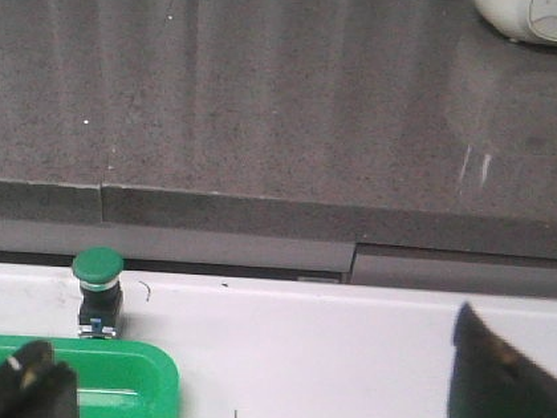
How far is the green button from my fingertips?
approx. 39.1 cm
